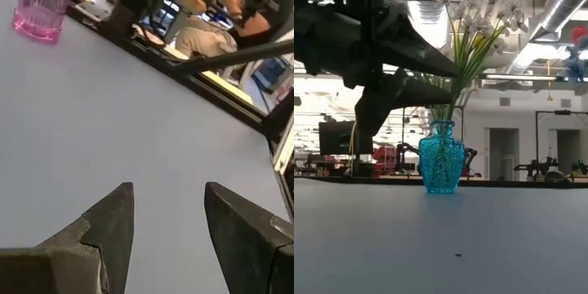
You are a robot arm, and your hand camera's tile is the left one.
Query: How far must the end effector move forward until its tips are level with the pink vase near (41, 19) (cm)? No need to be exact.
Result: That'd be 28 centimetres.
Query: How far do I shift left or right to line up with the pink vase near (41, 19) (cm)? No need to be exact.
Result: Something like 14 centimetres to the left.
